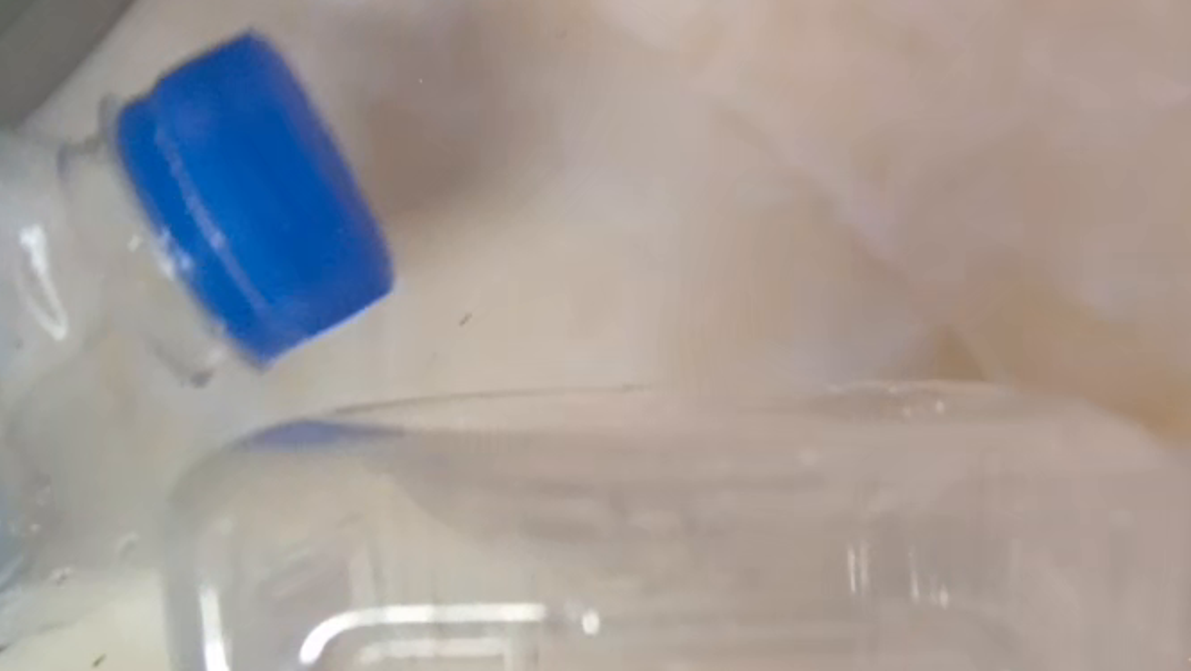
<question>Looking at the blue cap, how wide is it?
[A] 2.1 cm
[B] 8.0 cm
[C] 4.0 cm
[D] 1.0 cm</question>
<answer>A</answer>
